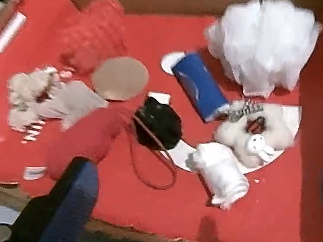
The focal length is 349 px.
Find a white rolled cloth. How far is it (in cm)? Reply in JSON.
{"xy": [220, 171], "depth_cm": 23.8}
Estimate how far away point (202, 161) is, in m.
0.248
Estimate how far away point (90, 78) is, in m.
0.341
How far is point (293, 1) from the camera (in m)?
0.356
